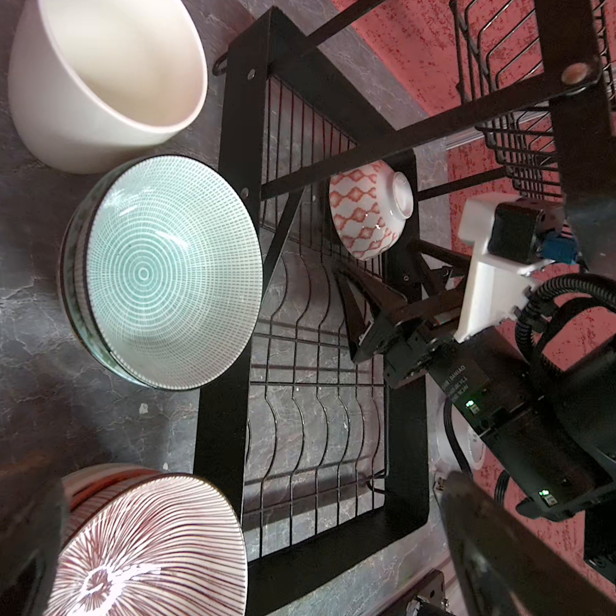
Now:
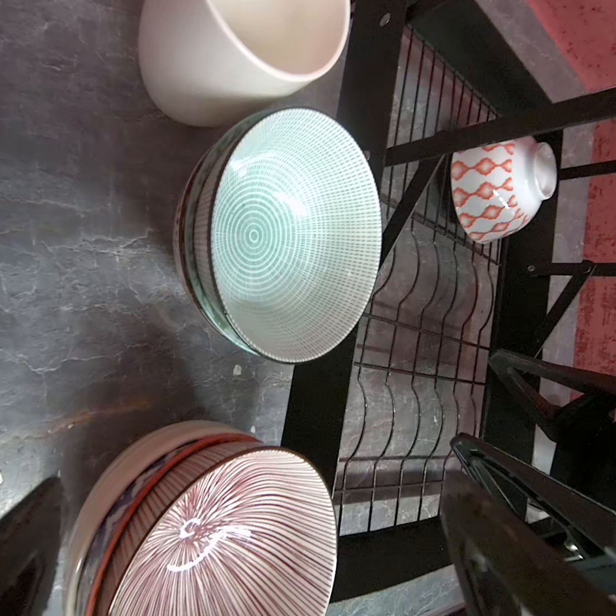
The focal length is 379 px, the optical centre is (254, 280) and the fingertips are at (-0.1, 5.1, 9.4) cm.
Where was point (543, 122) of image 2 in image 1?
[389, 147]
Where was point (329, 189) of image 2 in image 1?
[211, 225]
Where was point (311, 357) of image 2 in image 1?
[204, 381]
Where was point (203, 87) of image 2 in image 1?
[76, 139]
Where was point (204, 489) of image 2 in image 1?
[109, 534]
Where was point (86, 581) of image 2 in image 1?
out of view
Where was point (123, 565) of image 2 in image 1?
out of view
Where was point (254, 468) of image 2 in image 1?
[161, 501]
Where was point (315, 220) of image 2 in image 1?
[202, 253]
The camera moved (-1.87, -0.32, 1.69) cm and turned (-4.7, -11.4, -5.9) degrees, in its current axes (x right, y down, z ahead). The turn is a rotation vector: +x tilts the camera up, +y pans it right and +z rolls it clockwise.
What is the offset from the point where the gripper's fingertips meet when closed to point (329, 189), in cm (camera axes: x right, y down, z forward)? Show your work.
In image 1: (211, 225)
Lens distortion: small
Corrected for the turn = (211, 225) rotated by (4.7, 11.4, 5.9) degrees = (294, 193)
Parallax in x = 294 - 329 = -35 px
Pixels from centre = 294 - 254 = 40 px
Depth = (focal length * move right - pixels from centre * move ahead) / parallax = (379 * (-1.87) - 40 * 1.69) / (-35) = (-708.73 - 67.6) / (-35) = -776.33 / (-35) = 22.2 cm
Right of the camera: about 4.4 cm
Down from the camera: about -5.0 cm
Offset = (right, down, depth) - fingertips = (4.4, -5.0, 22.2) - (-0.1, 5.1, 9.4) = (4.5, -10.1, 12.8) cm
Between the fingers? no
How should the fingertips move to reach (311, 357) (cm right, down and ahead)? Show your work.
In image 1: (204, 381)
Lens distortion: small
Corrected for the turn = (204, 381) rotated by (4.7, 11.4, 5.9) degrees = (272, 346)
Parallax in x = 272 - 311 = -39 px
Pixels from centre = 272 - 254 = 18 px
Depth = (focal length * move right - pixels from centre * move ahead) / parallax = (379 * (-1.87) - 18 * 1.69) / (-39) = (-708.73 - 30.42) / (-39) = -739.15 / (-39) = 19.0 cm
Right of the camera: about 2.9 cm
Down from the camera: about 3.6 cm
Offset = (right, down, depth) - fingertips = (2.9, 3.6, 19.0) - (-0.1, 5.1, 9.4) = (3.0, -1.5, 9.6) cm
Between the fingers? no
